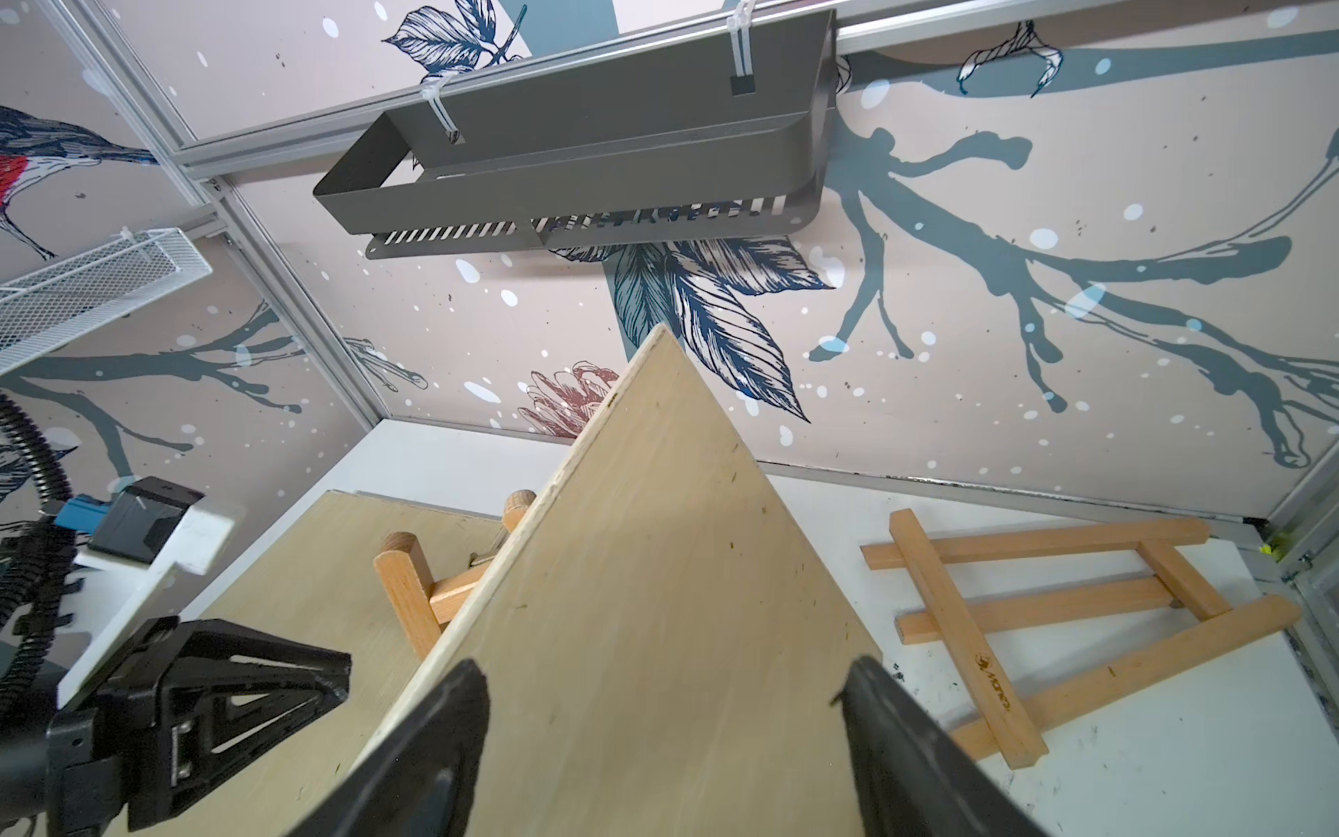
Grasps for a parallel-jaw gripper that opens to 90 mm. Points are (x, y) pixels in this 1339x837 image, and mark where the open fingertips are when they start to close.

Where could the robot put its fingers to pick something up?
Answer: [[922, 658], [974, 609]]

